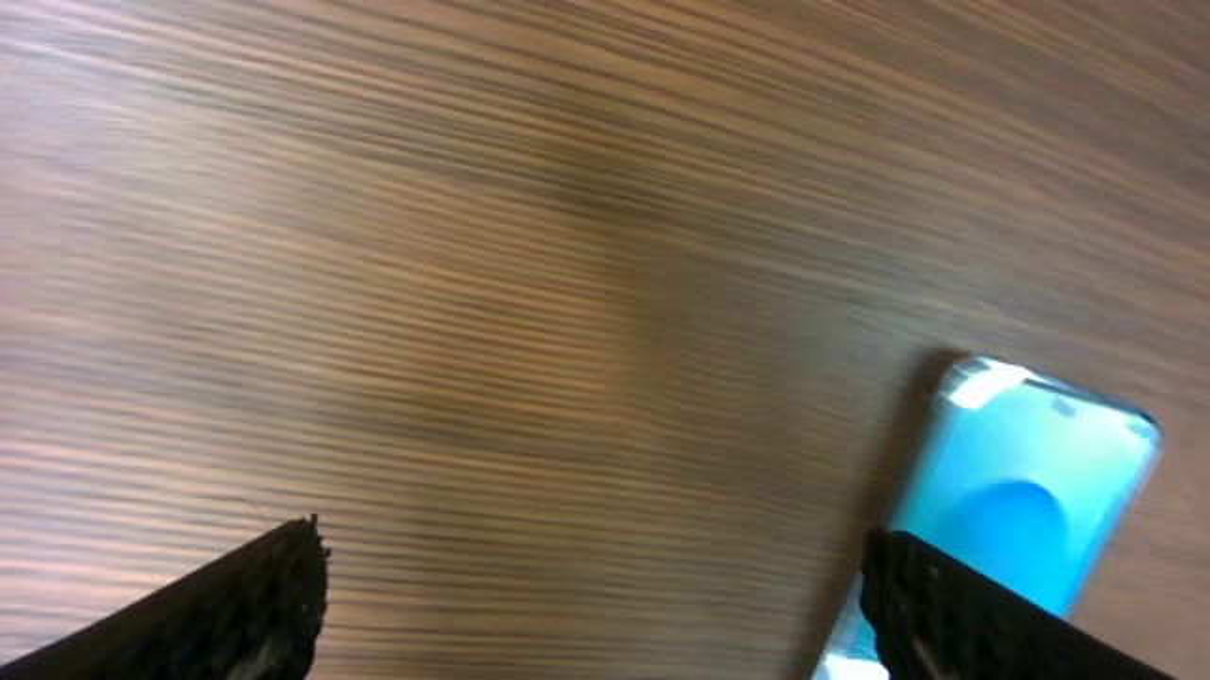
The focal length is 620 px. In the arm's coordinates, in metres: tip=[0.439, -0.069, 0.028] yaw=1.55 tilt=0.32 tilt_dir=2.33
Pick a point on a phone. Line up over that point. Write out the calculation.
Phone: pixel (1040, 452)
Going straight down, the gripper lands at: (559, 457)
Gap right in the picture ≈ 0.123 m
Gap up in the picture ≈ -0.006 m
Picture right, in the arm's axes = (cos(yaw), sin(yaw)) = (cos(1.55), sin(1.55)) = (0.021, 1.000)
Picture up, in the arm's axes = (-sin(yaw), cos(yaw)) = (-1.000, 0.021)
Move = gap right * picture right + gap up * picture up = 0.123 * (0.021, 1.000) + (-0.006) * (-1.000, 0.021) = (0.009, 0.123) m
New position = tip + move = (0.439, -0.069) + (0.009, 0.123) = (0.448, 0.054) m
Length of the move = sqrt(0.009^2 + 0.123^2) = 0.123 m
Lined up before the move (within 0.02 m)? 0.123 >= 0.02, so no
